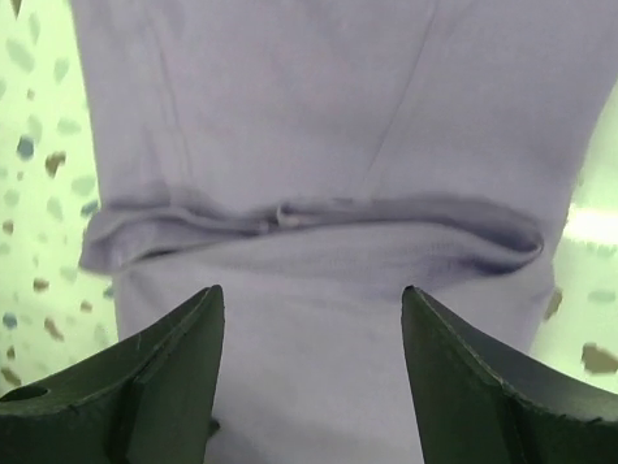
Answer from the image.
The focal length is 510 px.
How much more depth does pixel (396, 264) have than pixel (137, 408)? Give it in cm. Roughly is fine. The additional distance from the camera to pixel (396, 264), beyond pixel (137, 408), is 18cm.
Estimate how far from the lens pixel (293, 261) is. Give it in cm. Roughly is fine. Pixel (293, 261) is at a depth of 28cm.
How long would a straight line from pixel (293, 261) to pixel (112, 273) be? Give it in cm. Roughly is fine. The Euclidean distance from pixel (293, 261) to pixel (112, 273) measures 12cm.
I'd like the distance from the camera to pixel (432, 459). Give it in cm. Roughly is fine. The camera sees pixel (432, 459) at a depth of 11cm.
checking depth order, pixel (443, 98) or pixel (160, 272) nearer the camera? Between pixel (443, 98) and pixel (160, 272), the one that comes first in depth is pixel (443, 98).
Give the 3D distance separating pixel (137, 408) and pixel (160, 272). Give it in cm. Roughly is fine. In the real scene, pixel (137, 408) and pixel (160, 272) are separated by 24cm, point to point.
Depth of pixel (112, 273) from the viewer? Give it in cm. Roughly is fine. From the viewpoint of this photo, pixel (112, 273) is 32cm away.
